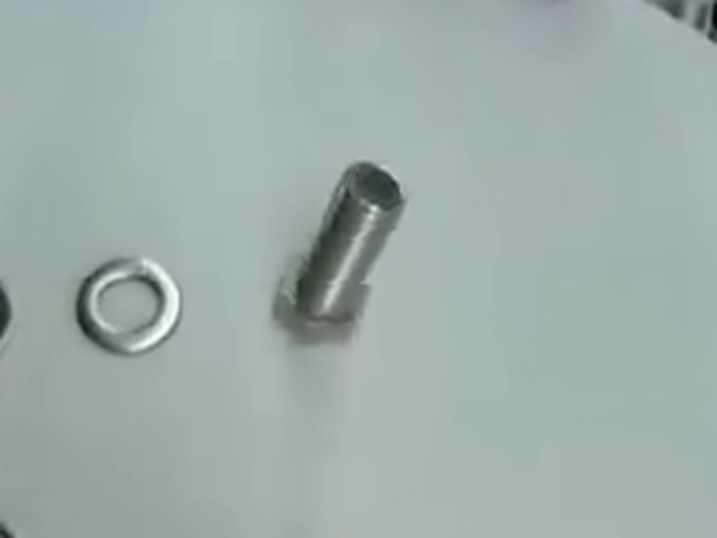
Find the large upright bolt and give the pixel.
340,249
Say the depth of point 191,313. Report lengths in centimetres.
19.2 cm
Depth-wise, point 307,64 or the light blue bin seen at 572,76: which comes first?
Not in the image
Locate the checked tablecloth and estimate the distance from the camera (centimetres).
Not visible
